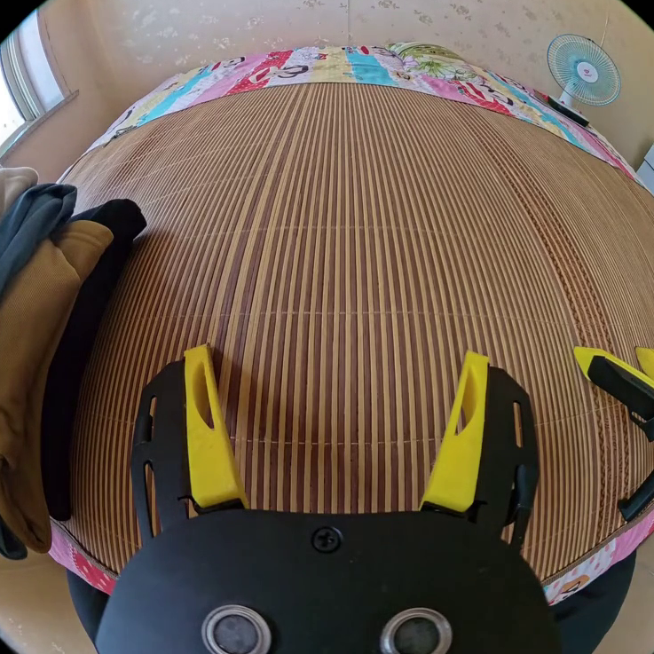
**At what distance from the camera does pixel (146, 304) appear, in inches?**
Roughly 6.5in from the viewpoint.

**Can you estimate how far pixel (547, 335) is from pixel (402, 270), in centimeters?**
Somewhere around 11.7cm.

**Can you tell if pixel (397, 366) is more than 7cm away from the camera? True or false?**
true

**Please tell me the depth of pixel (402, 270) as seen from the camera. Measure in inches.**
Roughly 6.3in.

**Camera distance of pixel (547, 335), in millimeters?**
The depth is 136mm.

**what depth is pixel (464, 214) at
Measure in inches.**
About 7.3in from the camera.

